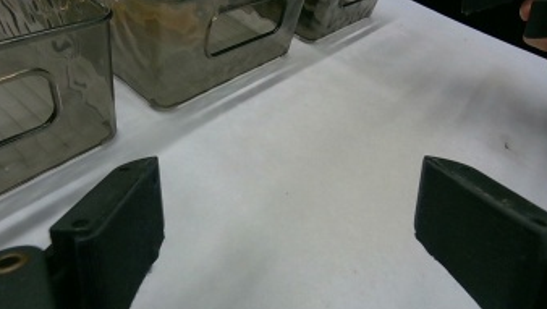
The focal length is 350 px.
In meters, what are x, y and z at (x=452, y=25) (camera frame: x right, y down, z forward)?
(0.255, -0.185, 0.506)

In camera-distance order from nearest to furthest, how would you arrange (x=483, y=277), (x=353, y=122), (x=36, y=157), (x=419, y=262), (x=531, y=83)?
1. (x=483, y=277)
2. (x=36, y=157)
3. (x=419, y=262)
4. (x=353, y=122)
5. (x=531, y=83)

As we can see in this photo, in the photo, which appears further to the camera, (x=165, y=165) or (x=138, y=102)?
(x=138, y=102)

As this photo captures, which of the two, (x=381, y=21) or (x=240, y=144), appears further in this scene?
(x=381, y=21)

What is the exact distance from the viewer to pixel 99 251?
0.06 metres

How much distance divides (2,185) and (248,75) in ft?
0.60

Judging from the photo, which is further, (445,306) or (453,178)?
(445,306)

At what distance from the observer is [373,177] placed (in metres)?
0.24

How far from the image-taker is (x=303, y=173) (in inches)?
8.77

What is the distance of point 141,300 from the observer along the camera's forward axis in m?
0.15

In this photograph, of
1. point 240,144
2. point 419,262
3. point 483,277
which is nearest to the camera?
point 483,277

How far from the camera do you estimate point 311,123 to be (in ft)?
0.86

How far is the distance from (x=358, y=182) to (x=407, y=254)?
5.3cm

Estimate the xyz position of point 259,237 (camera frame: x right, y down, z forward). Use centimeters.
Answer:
(-0.7, 4.3, 18.3)

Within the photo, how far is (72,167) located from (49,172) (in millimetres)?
11

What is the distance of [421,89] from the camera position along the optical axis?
343 mm

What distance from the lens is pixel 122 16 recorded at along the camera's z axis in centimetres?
20.2

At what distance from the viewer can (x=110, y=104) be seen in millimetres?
185

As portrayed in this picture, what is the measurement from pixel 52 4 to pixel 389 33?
35.7cm

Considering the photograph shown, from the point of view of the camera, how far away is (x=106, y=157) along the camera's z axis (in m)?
0.19

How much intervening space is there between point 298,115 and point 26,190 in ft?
0.58

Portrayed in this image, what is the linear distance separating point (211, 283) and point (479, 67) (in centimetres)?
40.8

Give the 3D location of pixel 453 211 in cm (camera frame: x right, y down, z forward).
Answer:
(4.3, 1.3, 8.4)
